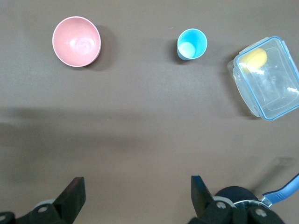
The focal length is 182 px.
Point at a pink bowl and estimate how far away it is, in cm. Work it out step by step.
Location: (76, 42)
Edge pixels: (76, 16), (76, 67)
Span in pixels = 67 - 16 = 51 px
Physical span ≈ 13.6 cm
Depth = focal length * physical span / span in pixels = 182 * 13.6 / 51 = 48.5 cm
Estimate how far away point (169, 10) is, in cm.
53.7
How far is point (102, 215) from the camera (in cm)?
61.2
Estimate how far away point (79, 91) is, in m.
0.57
